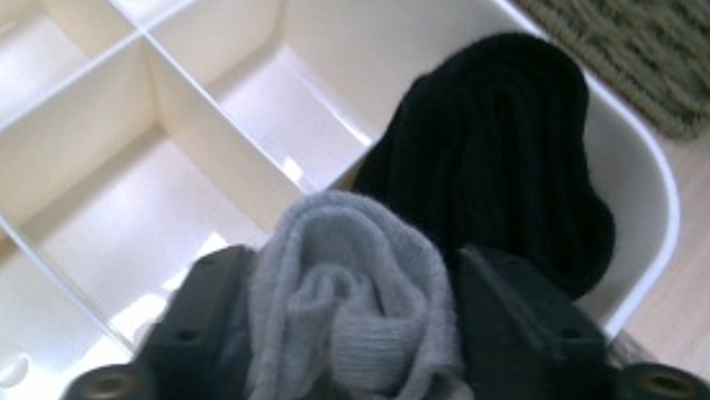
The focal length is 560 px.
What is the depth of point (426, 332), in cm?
9.2
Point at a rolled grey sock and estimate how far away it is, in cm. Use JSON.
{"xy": [349, 332], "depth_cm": 9.2}
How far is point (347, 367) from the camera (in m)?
0.092
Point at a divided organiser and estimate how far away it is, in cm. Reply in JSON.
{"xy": [642, 162], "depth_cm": 12.9}
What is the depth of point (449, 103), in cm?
12.5
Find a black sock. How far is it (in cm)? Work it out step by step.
Location: (506, 155)
Endpoints: (413, 83), (611, 250)
Apparent span = sqrt((611 - 413)^2 + (250 - 83)^2) = 259 px
Real span: about 5.7 cm
Depth = focal length * real span / apparent span = 560 * 5.7 / 259 = 12.3 cm
